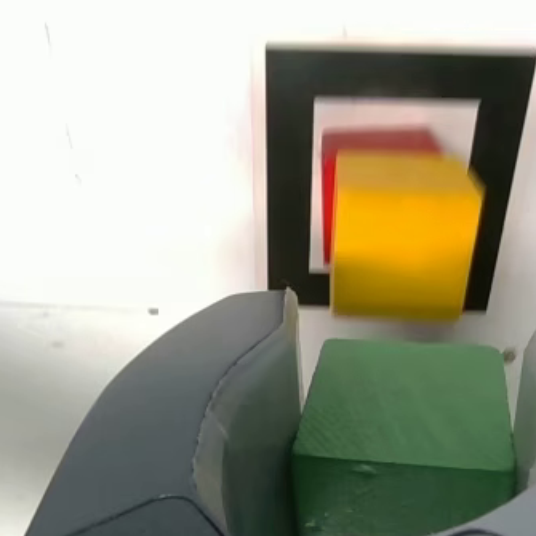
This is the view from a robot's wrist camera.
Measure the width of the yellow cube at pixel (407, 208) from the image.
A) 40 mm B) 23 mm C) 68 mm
A
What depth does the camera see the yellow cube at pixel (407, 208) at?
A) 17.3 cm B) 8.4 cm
A
